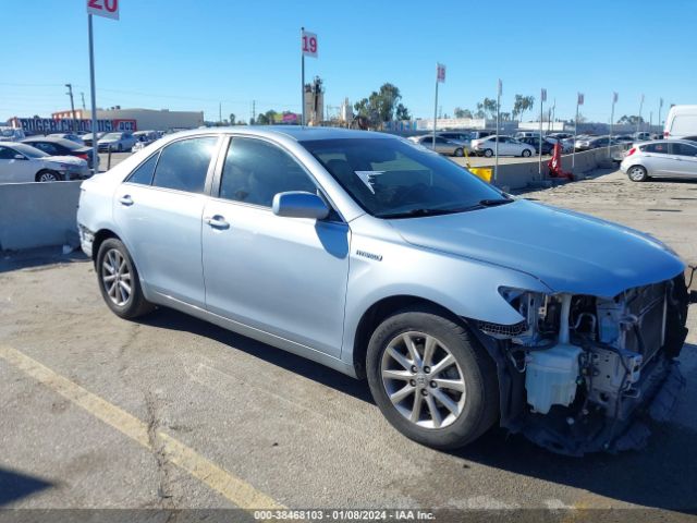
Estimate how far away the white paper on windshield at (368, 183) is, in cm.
405.5
